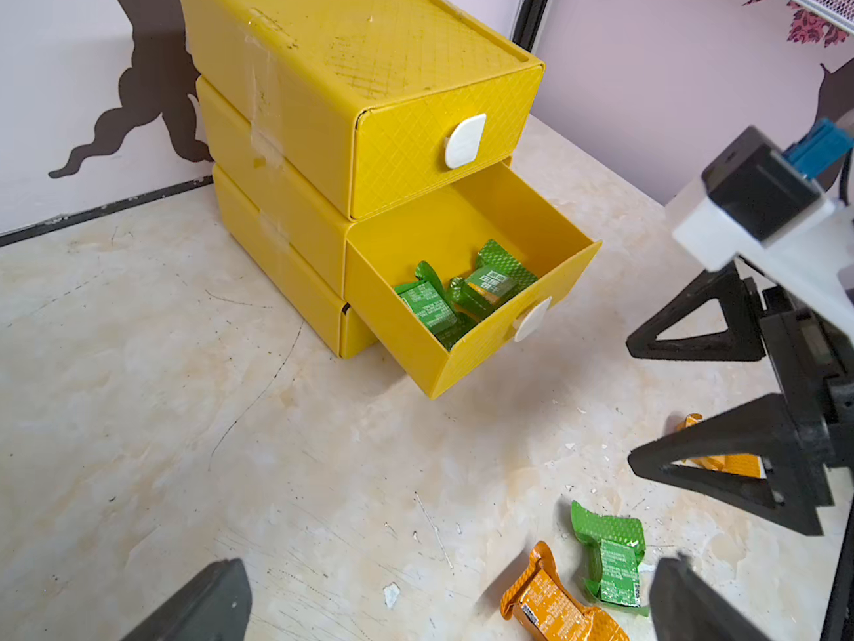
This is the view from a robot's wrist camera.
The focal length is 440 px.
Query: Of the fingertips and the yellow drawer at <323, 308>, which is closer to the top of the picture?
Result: The yellow drawer at <323, 308>.
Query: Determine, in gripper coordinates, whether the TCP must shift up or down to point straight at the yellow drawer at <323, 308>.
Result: Down.
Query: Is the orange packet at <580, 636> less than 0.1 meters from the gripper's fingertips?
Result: No.
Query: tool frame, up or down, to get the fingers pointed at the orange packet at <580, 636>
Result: Down.
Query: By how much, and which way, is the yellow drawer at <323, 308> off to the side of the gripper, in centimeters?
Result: Left by 10 centimeters.
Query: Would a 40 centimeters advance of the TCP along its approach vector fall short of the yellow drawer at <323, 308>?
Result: No.
